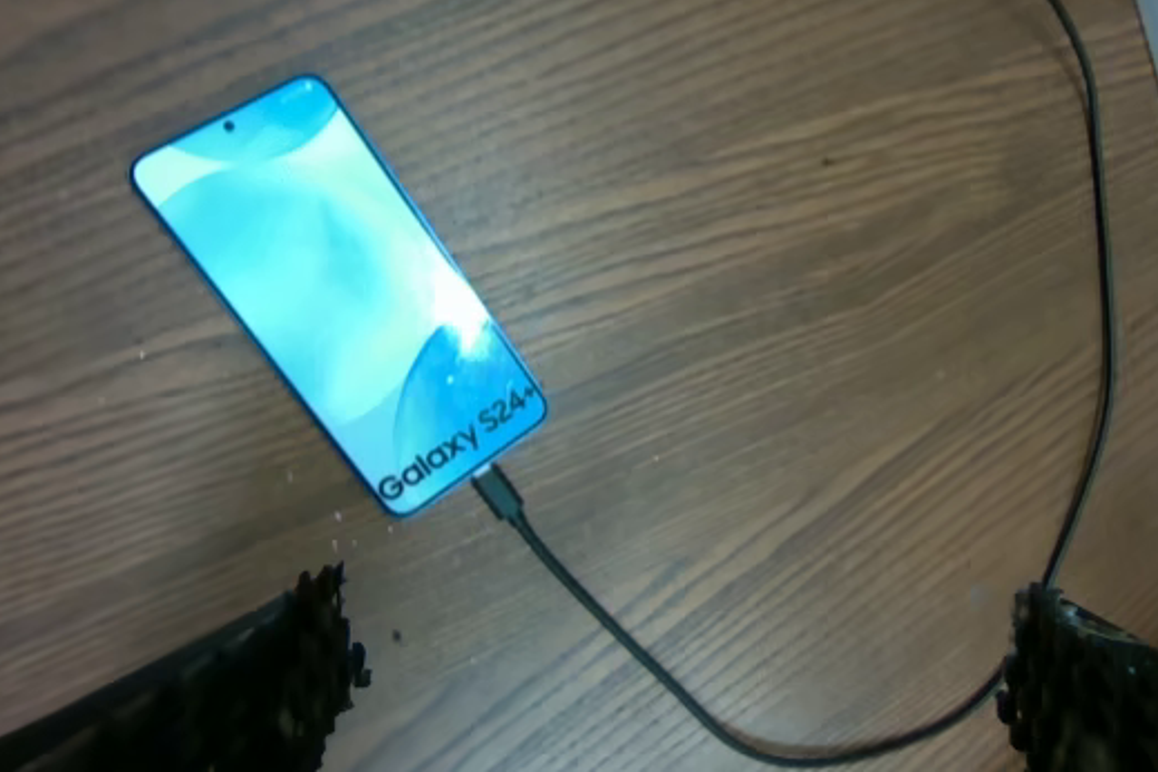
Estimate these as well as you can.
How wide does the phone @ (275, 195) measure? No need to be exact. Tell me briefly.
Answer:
For the phone @ (275, 195), the width is 7 cm.
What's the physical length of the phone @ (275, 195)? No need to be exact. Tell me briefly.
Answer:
At its longest, the phone @ (275, 195) measures roughly 16 cm.
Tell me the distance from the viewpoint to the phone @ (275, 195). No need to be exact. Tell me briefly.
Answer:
From the lens, the phone @ (275, 195) is about 26 cm away.
